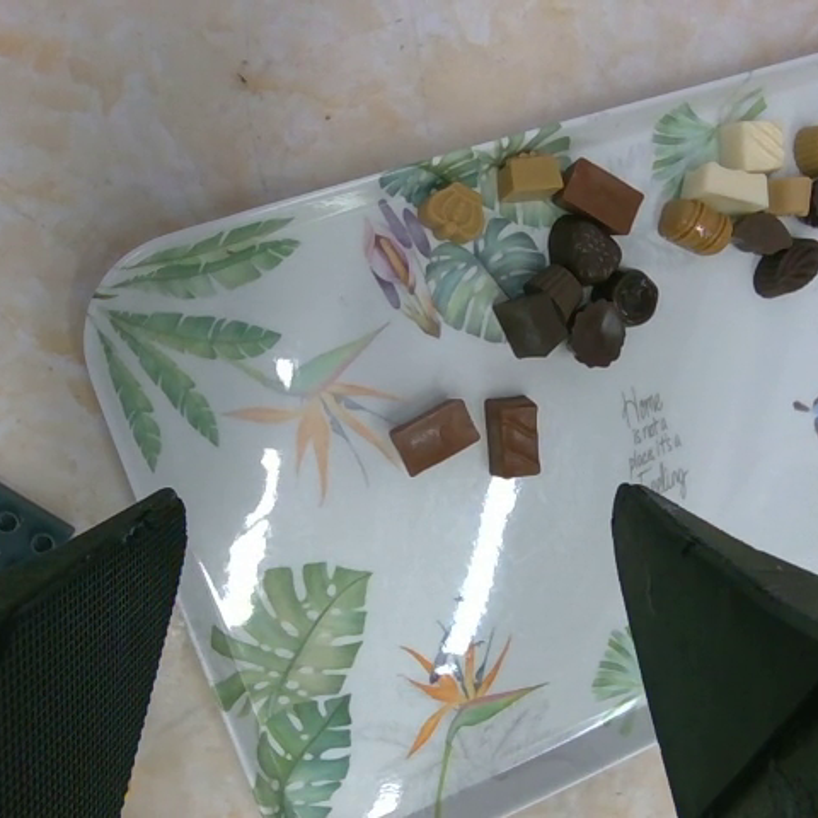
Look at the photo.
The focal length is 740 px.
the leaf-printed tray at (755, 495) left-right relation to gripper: Right.
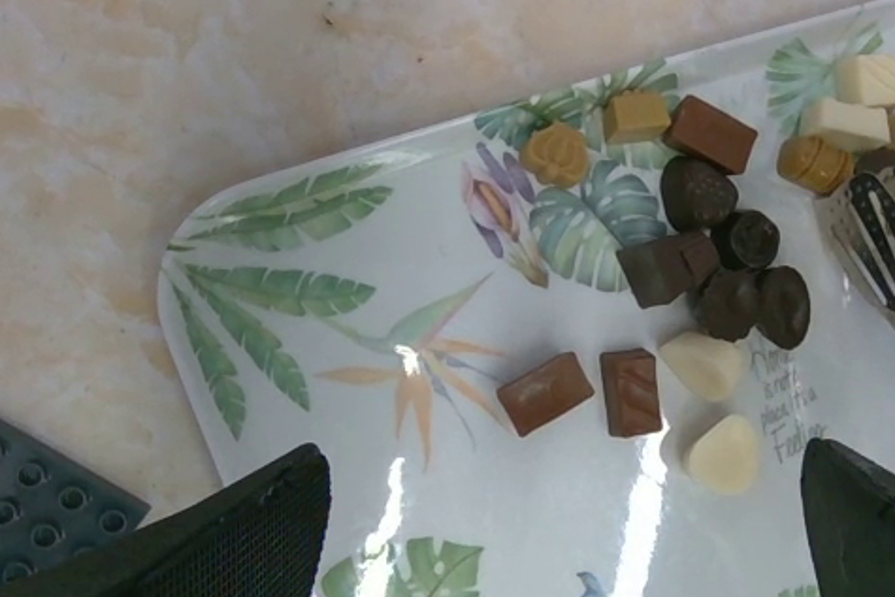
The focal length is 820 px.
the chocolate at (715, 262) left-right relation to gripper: Right.
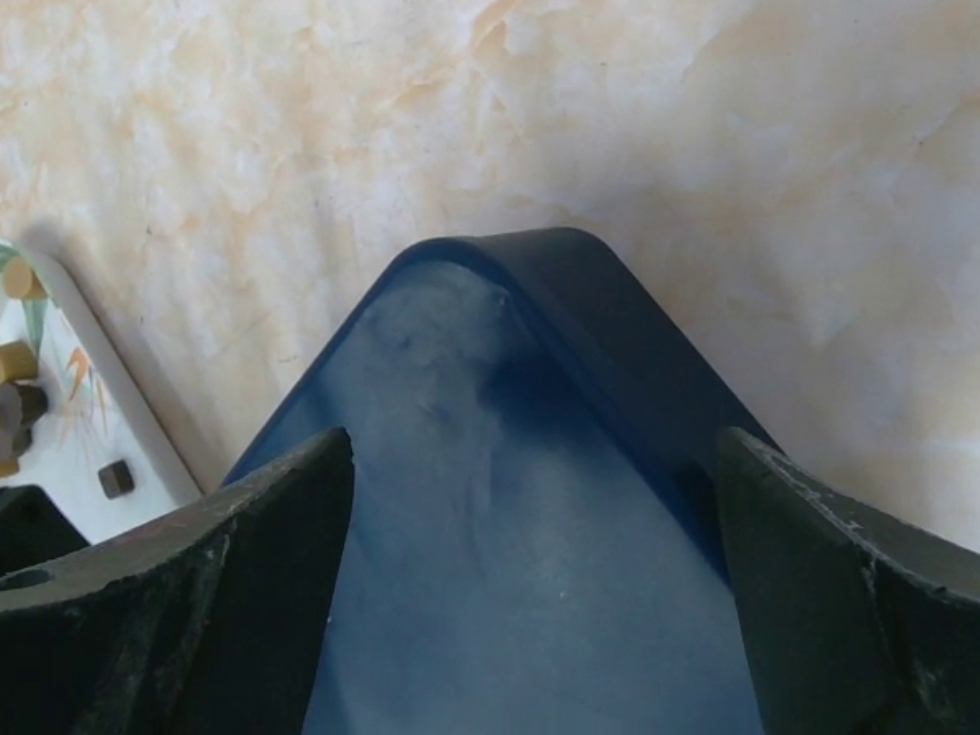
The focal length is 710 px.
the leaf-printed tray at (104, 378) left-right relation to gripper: Left.
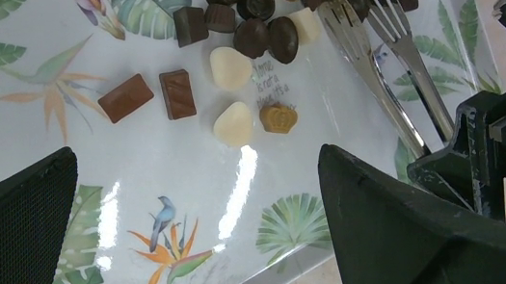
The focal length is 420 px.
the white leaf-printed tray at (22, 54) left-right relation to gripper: Left.
